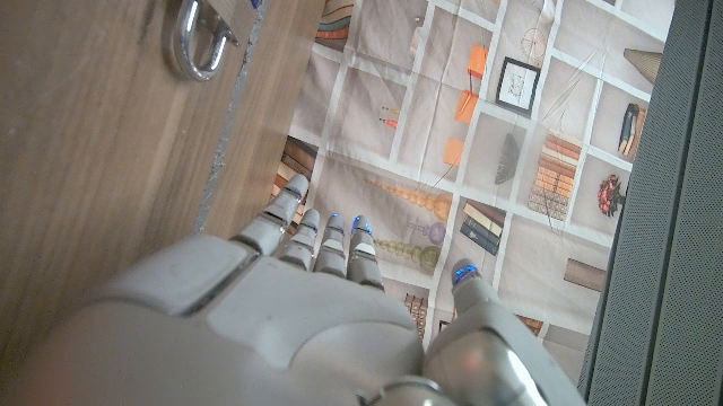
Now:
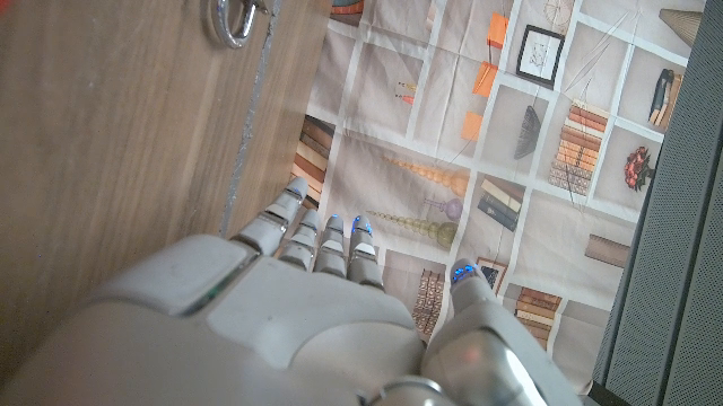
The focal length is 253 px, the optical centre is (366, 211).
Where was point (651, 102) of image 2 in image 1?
[619, 133]
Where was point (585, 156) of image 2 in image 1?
[562, 182]
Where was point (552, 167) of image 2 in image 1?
[532, 193]
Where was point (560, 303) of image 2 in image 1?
[542, 328]
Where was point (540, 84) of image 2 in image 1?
[518, 113]
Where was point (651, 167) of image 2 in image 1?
[621, 194]
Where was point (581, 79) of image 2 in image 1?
[556, 110]
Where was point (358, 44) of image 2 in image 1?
[343, 68]
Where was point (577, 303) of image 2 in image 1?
[558, 328]
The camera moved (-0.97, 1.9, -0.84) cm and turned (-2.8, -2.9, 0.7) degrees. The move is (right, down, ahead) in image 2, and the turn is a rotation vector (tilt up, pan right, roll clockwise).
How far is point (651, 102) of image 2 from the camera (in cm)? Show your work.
Match in image 1: (619, 133)
Lens distortion: small, but non-square pixels can throw off triangulation
Depth ≈ 58.9 cm
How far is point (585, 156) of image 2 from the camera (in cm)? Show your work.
Match in image 1: (562, 182)
Lens distortion: small
Without the rotation = (562, 182) rotated by (2.8, 2.9, -0.7) degrees = (584, 165)
Shift in y = 165 - 156 = 9 px, too small to triangulate
Depth ≈ 58.2 cm
